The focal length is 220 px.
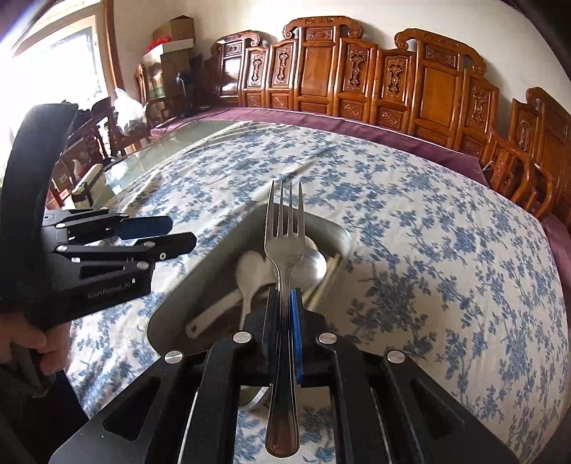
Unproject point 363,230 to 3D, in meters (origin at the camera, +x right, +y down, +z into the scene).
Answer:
(0.113, -0.015, 0.301)

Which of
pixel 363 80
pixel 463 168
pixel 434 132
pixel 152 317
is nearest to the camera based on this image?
pixel 152 317

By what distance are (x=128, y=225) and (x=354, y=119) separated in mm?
1243

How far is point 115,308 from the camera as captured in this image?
22.4 cm

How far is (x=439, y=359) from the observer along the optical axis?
16.6cm

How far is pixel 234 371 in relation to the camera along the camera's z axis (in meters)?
0.06

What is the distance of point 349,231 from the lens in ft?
0.99

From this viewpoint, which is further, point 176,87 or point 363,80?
point 176,87

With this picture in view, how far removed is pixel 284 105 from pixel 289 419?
1.50 meters

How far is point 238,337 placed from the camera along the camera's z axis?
0.08 meters

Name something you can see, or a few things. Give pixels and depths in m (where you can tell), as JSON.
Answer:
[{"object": "metal fork", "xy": [283, 239], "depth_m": 0.154}, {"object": "tray", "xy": [335, 228], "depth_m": 0.232}, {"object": "glass-topped table", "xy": [186, 136]}]

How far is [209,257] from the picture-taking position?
0.711 feet

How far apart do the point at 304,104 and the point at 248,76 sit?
511 mm

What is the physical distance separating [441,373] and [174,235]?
0.29 metres

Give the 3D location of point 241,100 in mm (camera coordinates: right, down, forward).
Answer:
(-315, -1042, 1368)

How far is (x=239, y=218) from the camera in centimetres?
33.3

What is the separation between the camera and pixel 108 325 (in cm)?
20.5

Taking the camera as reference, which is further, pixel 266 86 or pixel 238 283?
pixel 266 86
